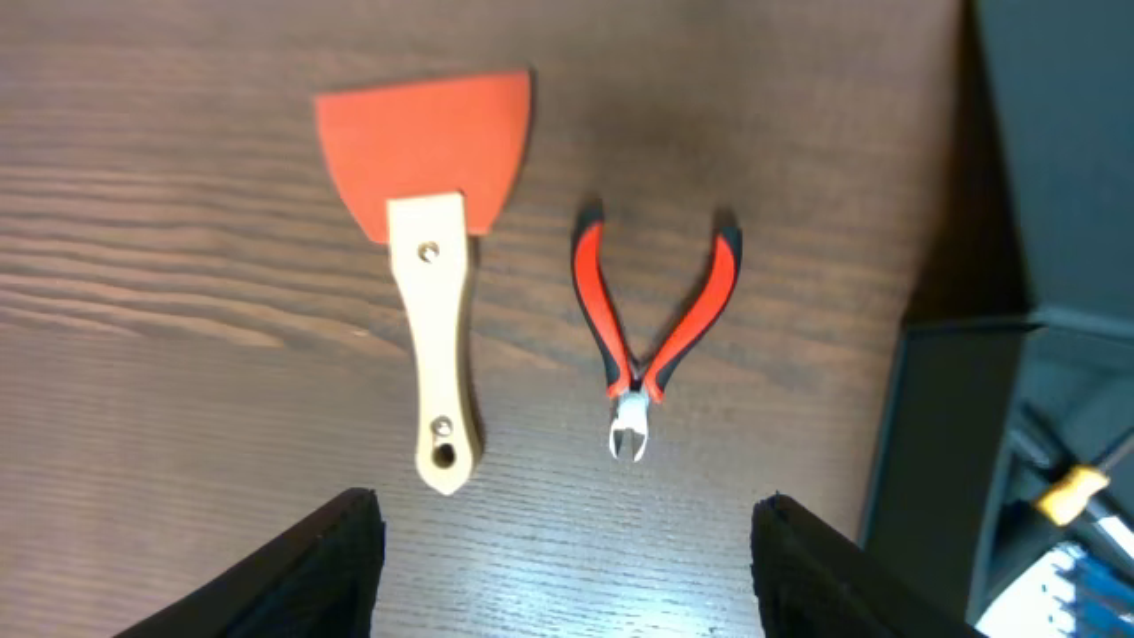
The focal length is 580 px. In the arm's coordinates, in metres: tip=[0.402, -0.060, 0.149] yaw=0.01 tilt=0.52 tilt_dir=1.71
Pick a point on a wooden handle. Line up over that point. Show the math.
Wooden handle: pixel (427, 218)
Where the gripper would land: (595, 417)
Error right in the picture: about -0.073 m
Error up in the picture: about 0.087 m
Picture right, in the arm's axes = (cos(yaw), sin(yaw)) = (cos(0.01), sin(0.01)) = (1.000, 0.010)
Picture up, in the arm's axes = (-sin(yaw), cos(yaw)) = (-0.010, 1.000)
Move = error right * picture right + error up * picture up = -0.073 * (1.000, 0.010) + 0.087 * (-0.010, 1.000) = (-0.074, 0.086) m
New position = tip + move = (0.402, -0.060) + (-0.074, 0.086) = (0.328, 0.026) m
Distance to move = sqrt((-0.074)^2 + 0.086^2) = 0.113 m
Lined up to begin with (within 0.02 m)? 0.113 >= 0.02, so no
